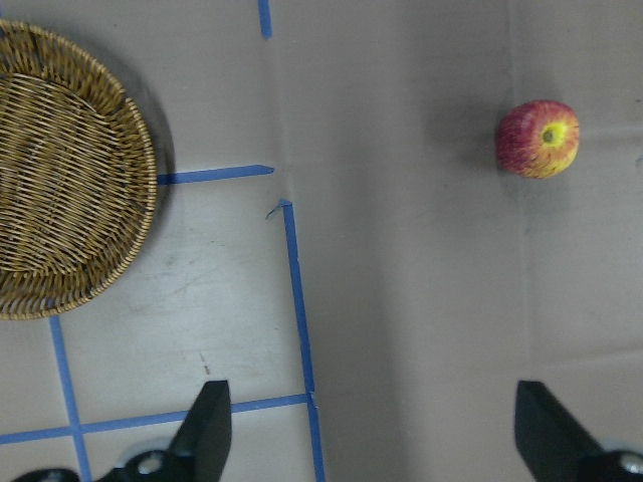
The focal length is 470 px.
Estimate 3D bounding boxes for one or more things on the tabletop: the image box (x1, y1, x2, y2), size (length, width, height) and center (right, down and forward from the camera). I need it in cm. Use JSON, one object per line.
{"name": "red apple", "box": [495, 100, 579, 179], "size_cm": [6.7, 5.6, 6.2], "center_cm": [19.4, -9.3, 43.6]}

